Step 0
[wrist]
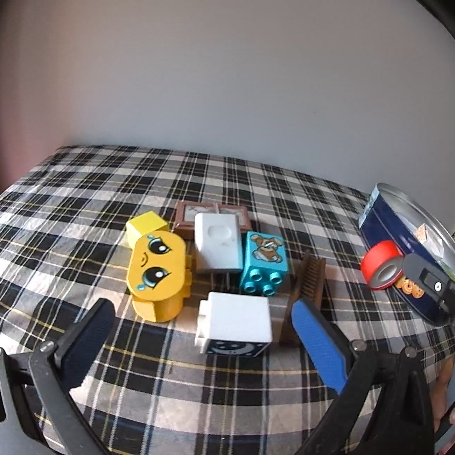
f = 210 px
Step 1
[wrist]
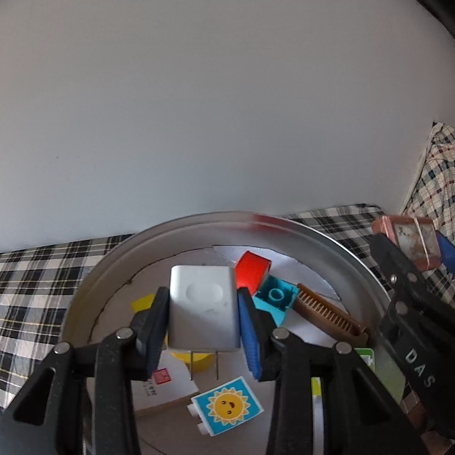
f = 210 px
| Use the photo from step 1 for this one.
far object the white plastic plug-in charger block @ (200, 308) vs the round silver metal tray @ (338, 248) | round silver metal tray |
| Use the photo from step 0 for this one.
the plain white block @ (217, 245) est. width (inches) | 1.5 |
